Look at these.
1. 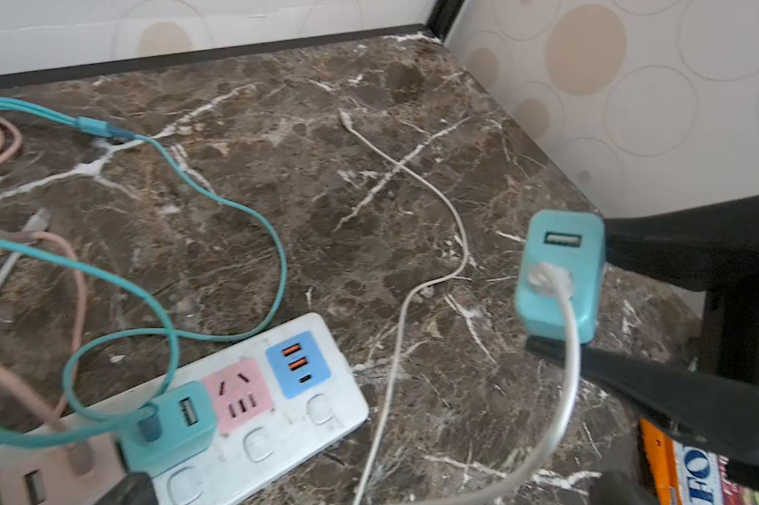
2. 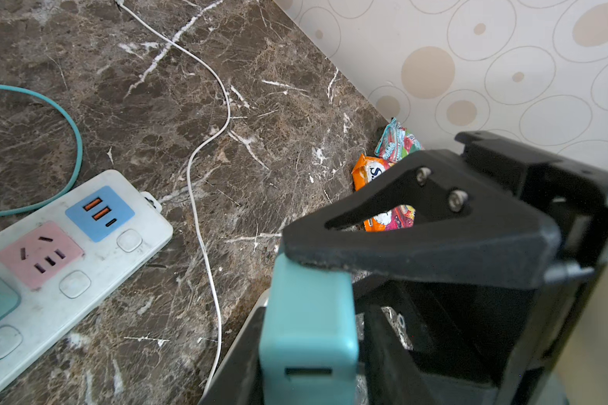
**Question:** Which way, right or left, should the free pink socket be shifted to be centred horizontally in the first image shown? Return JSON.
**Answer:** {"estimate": "right"}

